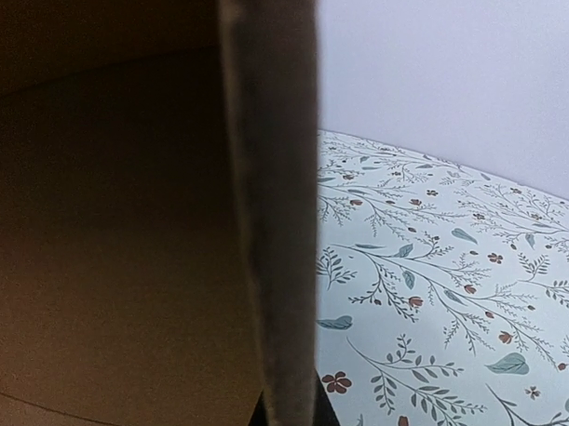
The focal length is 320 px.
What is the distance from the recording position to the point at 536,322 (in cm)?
18.5

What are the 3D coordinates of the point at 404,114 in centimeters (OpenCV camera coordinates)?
(21.0, -17.2, 51.2)

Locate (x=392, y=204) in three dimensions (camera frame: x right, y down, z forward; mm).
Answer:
(128, -11, 362)

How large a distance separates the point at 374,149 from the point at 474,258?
314mm

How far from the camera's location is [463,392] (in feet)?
0.498

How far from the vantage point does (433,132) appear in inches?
19.11

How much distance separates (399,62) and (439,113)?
0.110 meters

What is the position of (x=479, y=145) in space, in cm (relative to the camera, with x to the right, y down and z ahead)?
(31.0, -10.8, 43.4)

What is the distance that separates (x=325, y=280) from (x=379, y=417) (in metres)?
0.125

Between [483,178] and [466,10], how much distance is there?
262 millimetres

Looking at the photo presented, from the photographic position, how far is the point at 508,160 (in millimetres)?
404

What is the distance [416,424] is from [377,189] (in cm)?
30.0

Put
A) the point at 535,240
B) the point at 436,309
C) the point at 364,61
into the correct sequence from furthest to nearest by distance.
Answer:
the point at 364,61, the point at 535,240, the point at 436,309

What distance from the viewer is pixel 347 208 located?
35.7cm

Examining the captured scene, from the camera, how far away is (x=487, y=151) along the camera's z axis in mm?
426

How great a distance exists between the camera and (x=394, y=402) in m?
0.156

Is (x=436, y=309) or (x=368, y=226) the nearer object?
(x=436, y=309)

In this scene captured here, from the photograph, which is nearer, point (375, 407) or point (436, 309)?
point (375, 407)

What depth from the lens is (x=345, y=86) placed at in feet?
1.890

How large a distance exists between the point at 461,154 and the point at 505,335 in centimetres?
36.0

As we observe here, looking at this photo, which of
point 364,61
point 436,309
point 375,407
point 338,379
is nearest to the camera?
point 375,407

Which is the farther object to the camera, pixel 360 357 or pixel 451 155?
pixel 451 155

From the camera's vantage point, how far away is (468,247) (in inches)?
10.89
